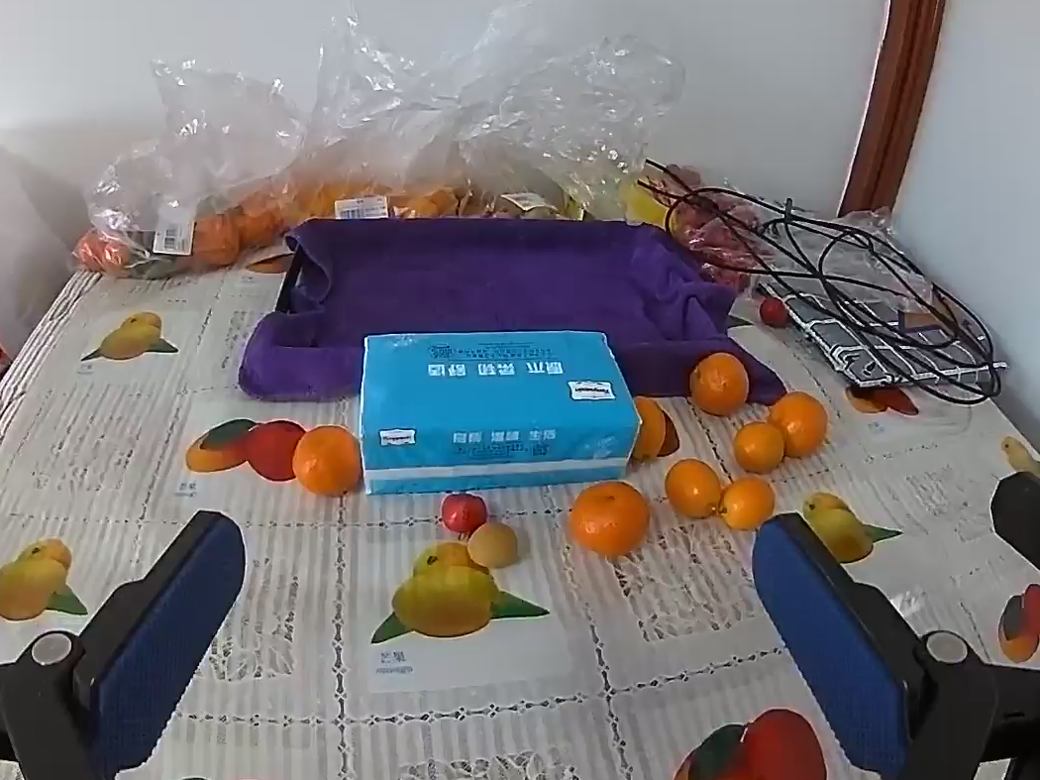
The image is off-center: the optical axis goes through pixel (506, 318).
1. What translation vector, in centimeters, points from the camera to the blue tissue pack? Axes: x right, y up, z backward.
(-0.3, -3.5, -32.7)
